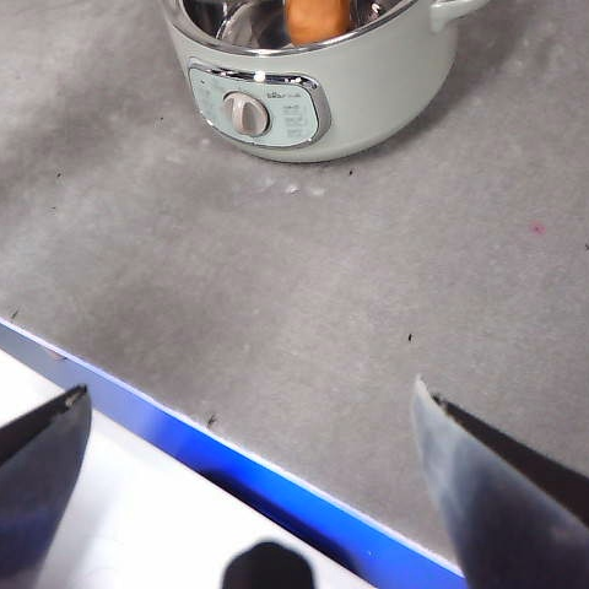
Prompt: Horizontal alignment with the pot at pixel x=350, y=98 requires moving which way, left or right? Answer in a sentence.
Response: To center on the pot at pixel x=350, y=98, the arm must translate right.

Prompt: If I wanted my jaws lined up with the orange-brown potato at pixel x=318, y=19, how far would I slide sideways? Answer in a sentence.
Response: To be in line with the orange-brown potato at pixel x=318, y=19, the fingertips should slide 4.9 cm to the right.

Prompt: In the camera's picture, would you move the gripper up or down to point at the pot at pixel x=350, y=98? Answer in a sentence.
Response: In the wrist camera frame, the gripper points at the pot at pixel x=350, y=98 by going up.

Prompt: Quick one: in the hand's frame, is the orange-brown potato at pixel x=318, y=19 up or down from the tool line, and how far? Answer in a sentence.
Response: The TCP, moving up or down in the gripper's own frame to center on the orange-brown potato at pixel x=318, y=19, needs to go 11.8 cm up.

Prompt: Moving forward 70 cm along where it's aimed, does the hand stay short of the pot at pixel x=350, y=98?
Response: no

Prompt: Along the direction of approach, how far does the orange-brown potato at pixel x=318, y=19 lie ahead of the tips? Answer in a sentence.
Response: Counting only the direction the gripper points, the orange-brown potato at pixel x=318, y=19 is ahead of the jaw tips by 40.4 cm.

